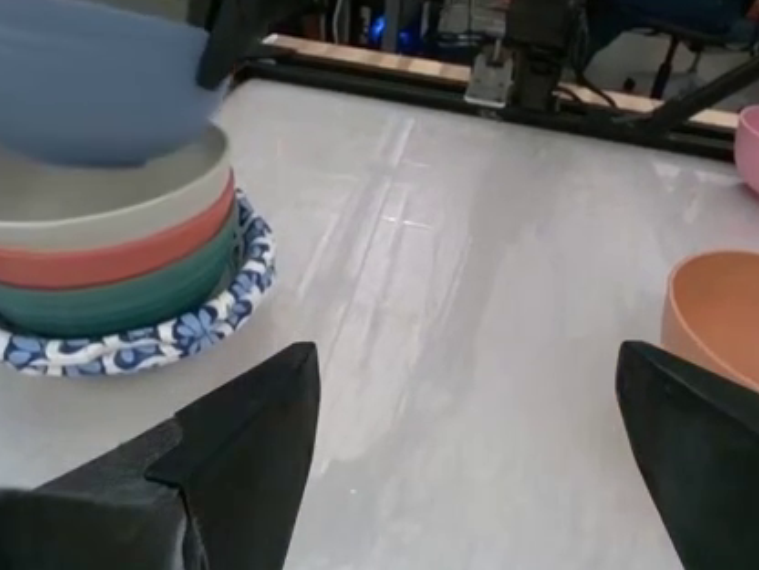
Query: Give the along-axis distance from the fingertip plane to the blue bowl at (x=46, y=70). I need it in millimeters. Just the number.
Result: 158
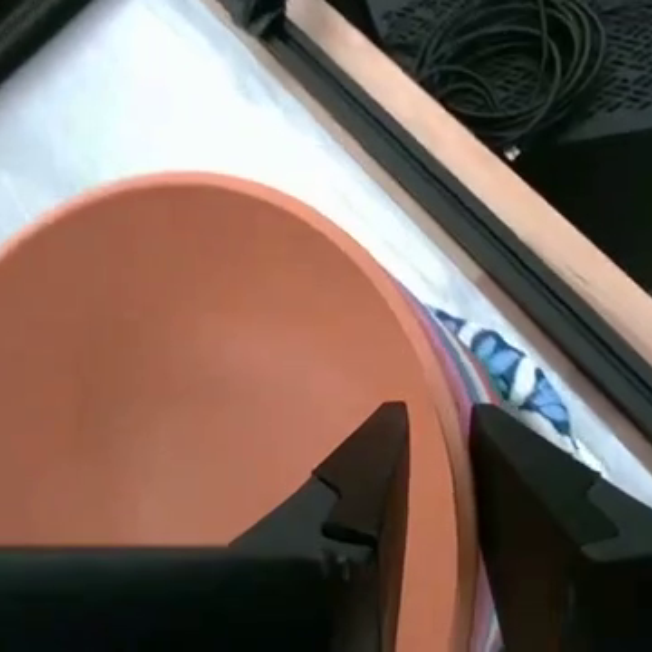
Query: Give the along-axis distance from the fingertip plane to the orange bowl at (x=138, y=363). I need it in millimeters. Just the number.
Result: 56
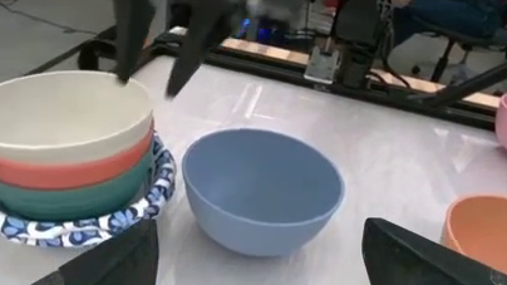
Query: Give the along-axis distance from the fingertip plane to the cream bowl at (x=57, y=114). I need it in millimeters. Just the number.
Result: 302
